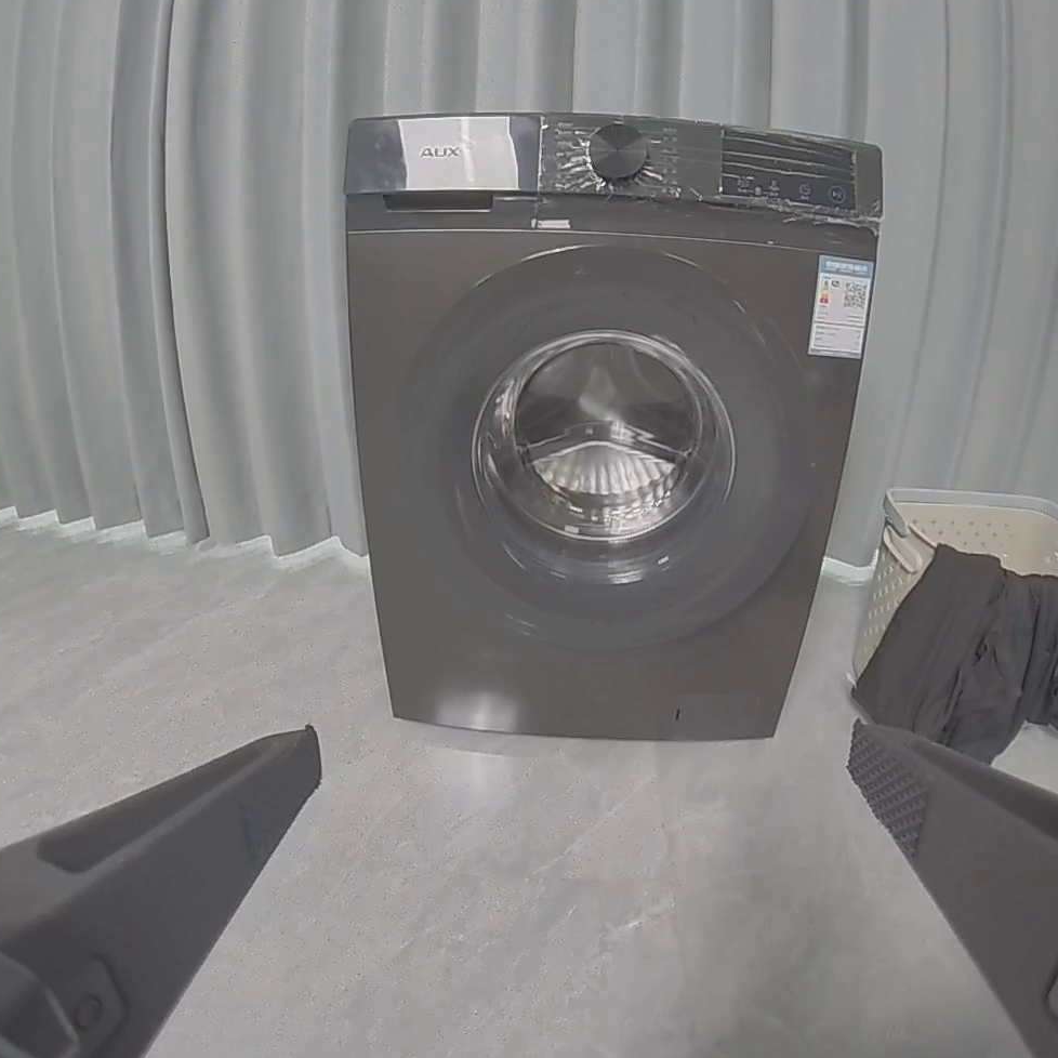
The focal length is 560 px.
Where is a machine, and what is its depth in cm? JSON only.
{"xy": [612, 325], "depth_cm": 59.6}
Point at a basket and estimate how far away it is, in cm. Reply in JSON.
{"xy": [1023, 532], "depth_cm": 88.8}
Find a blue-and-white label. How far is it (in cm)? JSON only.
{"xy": [844, 278], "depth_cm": 57.2}
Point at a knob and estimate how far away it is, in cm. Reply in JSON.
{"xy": [612, 151], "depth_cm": 52.9}
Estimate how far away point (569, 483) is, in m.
0.674
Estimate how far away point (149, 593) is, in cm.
107.8
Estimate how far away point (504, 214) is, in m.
0.565
